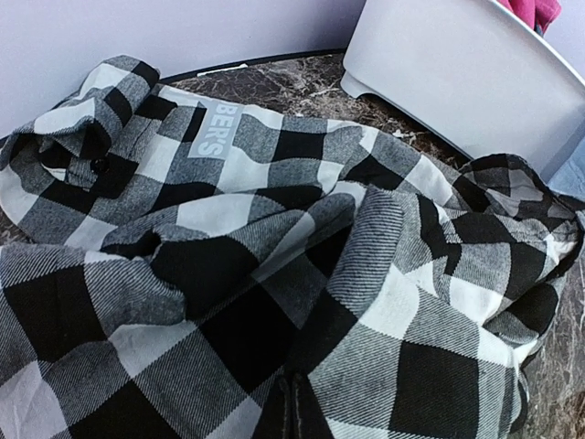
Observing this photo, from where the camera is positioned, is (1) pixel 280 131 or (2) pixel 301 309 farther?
(1) pixel 280 131

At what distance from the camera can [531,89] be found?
0.662ft

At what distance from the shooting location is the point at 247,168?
20.4 centimetres

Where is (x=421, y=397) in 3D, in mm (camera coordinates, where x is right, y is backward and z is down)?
(53, -100, 68)

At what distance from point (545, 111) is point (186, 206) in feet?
1.007

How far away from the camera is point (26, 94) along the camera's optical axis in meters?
0.170

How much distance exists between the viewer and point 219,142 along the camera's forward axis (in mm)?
208

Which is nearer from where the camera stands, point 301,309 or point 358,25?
point 301,309

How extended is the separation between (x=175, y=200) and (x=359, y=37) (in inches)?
9.29

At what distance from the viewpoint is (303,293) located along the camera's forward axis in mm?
170

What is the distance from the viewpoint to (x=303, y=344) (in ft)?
0.312

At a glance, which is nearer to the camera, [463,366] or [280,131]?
[463,366]

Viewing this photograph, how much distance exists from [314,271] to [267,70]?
220mm

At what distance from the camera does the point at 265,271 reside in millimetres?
163

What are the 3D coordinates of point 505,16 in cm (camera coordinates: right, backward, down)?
(17.7, -17.0, -16.3)

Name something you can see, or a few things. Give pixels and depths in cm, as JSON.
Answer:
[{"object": "white plastic tub", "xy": [457, 63], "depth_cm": 23.0}]

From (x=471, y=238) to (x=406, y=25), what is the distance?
20.5 centimetres

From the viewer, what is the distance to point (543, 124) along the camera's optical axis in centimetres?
21.5
